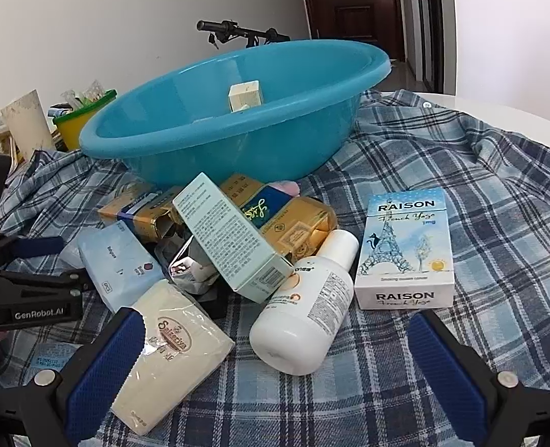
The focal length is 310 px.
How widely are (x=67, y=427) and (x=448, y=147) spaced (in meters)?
0.38

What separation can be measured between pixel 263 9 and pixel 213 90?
7.496 ft

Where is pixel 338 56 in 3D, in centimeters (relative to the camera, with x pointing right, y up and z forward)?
(8.2, 21.3, 35.5)

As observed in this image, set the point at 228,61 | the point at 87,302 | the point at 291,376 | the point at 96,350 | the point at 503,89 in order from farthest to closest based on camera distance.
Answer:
the point at 503,89
the point at 228,61
the point at 87,302
the point at 291,376
the point at 96,350

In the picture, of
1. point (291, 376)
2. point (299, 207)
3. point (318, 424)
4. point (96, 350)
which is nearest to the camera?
point (96, 350)

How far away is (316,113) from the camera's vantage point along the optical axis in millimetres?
224

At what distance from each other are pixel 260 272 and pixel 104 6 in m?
1.20

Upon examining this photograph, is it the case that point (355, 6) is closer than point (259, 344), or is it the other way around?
point (259, 344)

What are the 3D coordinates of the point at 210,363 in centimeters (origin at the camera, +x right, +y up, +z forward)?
(-3.2, -6.9, 14.2)

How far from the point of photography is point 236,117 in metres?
0.19

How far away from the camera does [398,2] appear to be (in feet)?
9.70

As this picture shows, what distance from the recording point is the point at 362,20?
326.8 centimetres

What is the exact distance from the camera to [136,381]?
132 millimetres

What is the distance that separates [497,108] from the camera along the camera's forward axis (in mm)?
387

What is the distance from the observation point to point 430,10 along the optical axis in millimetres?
1962

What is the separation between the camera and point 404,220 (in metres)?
0.19

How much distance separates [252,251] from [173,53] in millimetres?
1406

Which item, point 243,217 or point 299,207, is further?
point 299,207

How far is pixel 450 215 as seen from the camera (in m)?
0.21

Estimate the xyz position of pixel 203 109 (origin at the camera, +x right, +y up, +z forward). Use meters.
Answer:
(-0.110, 0.175, 0.452)

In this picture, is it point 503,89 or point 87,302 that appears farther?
point 503,89

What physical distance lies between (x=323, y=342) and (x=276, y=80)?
0.40 m

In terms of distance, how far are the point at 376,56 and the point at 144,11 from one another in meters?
1.20
